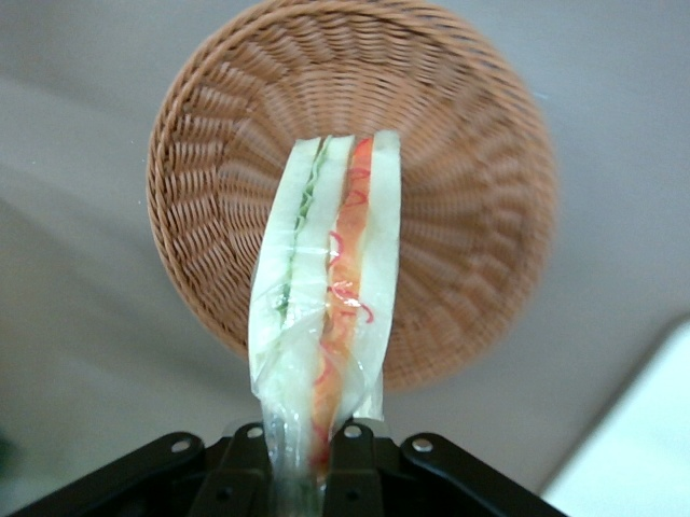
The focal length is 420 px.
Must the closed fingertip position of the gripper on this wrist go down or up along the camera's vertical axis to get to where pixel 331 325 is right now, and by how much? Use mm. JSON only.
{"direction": "up", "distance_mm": 32}

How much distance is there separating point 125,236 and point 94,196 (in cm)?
4.5

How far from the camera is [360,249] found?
0.514 ft

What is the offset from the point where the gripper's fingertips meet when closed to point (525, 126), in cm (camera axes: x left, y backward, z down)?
(-12.1, -9.2, -13.7)

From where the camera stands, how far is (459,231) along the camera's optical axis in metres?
0.330

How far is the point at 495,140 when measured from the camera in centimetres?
28.6

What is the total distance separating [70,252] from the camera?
0.409 meters

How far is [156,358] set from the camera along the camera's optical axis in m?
0.439

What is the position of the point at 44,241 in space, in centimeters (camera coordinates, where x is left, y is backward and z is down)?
(29.9, -40.9, -2.2)

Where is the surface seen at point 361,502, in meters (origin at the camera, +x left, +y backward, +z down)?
(-0.003, -0.083, 0.048)

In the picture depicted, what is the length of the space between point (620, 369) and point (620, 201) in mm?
152

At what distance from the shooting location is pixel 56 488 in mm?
540

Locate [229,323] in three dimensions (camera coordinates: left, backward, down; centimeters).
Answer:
(10.0, -35.3, 5.0)

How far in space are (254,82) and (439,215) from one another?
17.1cm

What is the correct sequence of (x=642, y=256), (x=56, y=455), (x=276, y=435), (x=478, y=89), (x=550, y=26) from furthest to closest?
(x=56, y=455), (x=642, y=256), (x=550, y=26), (x=478, y=89), (x=276, y=435)

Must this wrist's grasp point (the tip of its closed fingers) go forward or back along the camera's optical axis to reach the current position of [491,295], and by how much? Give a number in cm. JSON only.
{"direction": "forward", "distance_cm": 15.0}

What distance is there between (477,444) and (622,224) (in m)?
0.246

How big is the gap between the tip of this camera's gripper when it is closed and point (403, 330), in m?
0.204

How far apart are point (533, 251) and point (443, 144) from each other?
0.330ft

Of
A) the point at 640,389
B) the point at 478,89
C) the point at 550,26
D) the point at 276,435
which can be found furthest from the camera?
the point at 640,389

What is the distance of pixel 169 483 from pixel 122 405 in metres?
0.440

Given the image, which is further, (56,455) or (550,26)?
(56,455)

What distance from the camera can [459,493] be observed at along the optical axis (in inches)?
3.61

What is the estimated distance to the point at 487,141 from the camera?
0.293m

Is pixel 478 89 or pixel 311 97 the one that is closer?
pixel 478 89

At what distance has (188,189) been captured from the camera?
1.086 ft

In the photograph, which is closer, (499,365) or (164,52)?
(164,52)
